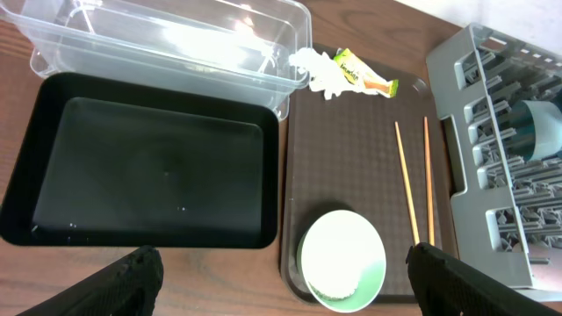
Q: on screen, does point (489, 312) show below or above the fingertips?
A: below
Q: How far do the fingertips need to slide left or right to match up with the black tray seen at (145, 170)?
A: left 16.9cm
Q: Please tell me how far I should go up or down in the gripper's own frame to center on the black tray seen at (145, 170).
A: down 9.5cm
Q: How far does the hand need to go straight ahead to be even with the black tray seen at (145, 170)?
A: approx. 23.5cm
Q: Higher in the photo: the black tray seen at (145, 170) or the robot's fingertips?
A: the black tray seen at (145, 170)
